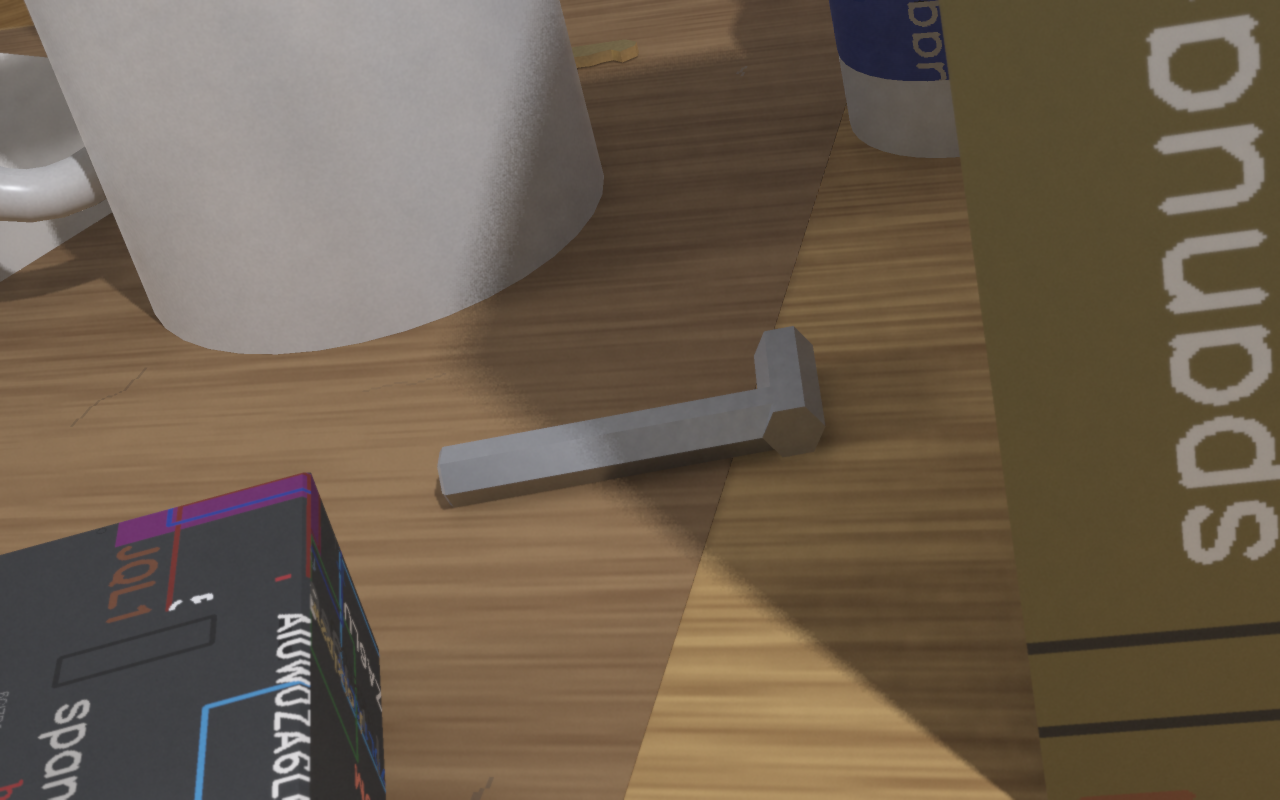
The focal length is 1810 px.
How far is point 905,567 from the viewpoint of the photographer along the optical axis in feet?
0.750

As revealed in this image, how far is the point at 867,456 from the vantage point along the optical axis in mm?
251

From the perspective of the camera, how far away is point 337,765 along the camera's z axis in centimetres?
18.9

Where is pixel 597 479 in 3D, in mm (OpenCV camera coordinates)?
(-6, 11, 259)

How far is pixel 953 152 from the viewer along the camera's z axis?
0.321m

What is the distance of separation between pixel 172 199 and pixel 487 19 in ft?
0.199

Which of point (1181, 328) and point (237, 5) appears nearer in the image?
point (1181, 328)

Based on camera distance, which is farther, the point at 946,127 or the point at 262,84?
the point at 946,127

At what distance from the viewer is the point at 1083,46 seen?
14.1 cm

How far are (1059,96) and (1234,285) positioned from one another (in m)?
0.023

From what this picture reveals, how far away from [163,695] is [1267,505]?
4.39 inches

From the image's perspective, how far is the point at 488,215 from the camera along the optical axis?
30.9 centimetres

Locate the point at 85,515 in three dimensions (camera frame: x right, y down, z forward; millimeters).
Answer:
(-87, 18, 283)

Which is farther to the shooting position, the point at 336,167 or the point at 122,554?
the point at 336,167

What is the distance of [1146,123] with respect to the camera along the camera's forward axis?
0.471 feet

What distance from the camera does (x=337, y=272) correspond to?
0.996ft

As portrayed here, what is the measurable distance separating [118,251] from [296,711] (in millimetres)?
208
